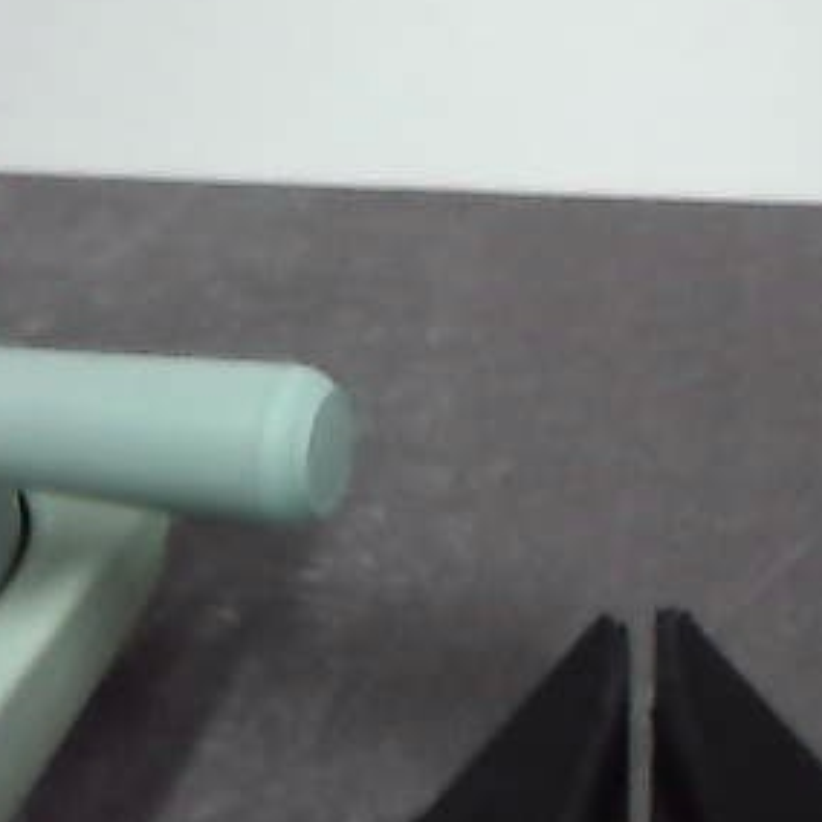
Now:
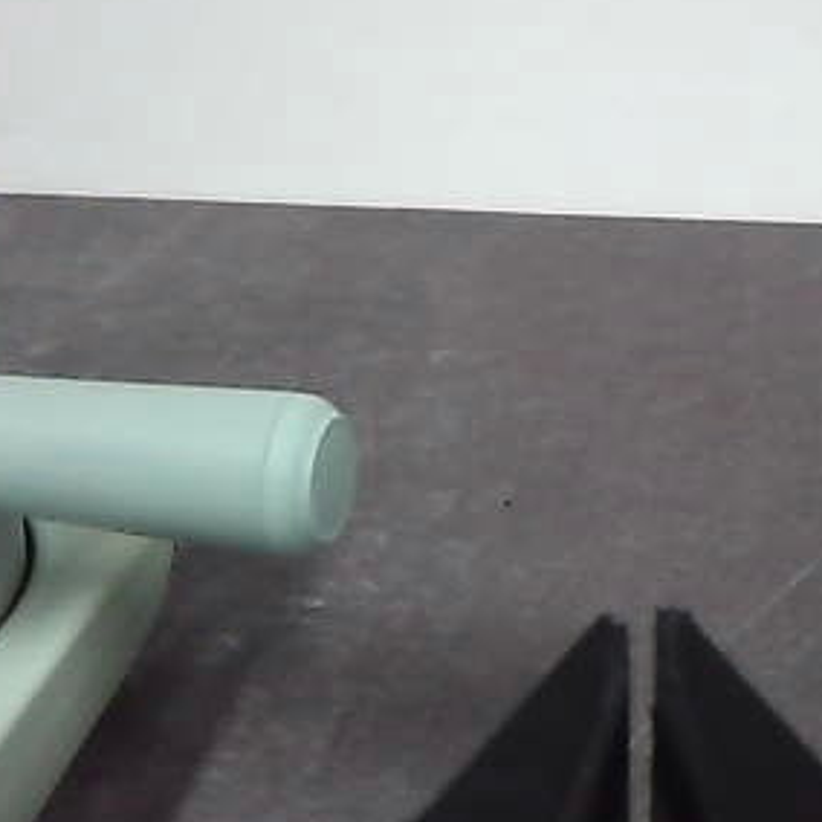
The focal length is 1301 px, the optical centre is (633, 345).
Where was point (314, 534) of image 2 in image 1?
[310, 507]
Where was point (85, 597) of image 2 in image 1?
[81, 572]
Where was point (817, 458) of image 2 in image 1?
[815, 435]
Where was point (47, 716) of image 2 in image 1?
[44, 689]
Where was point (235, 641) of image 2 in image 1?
[233, 616]
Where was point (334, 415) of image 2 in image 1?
[330, 389]
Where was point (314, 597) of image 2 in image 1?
[310, 571]
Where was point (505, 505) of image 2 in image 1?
[502, 481]
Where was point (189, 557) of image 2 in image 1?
[186, 531]
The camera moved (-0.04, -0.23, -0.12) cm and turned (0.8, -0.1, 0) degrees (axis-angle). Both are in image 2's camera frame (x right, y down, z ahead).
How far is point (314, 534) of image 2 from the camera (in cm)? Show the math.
Same point in image 1: (310, 507)
Lens distortion: small
With the camera's turn undone = (310, 507) rotated by (-0.8, 0.1, 0) degrees = (312, 525)
Parallax in y = 525 - 534 = -9 px, too small to triangulate
Depth: about 24.7 cm
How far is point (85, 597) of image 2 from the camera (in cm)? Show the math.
Same point in image 1: (81, 572)
Lens distortion: small
With the camera's turn undone = (81, 572) rotated by (-0.8, 0.1, 0) degrees = (82, 591)
Parallax in y = 591 - 597 = -6 px, too small to triangulate
Depth: about 30.3 cm
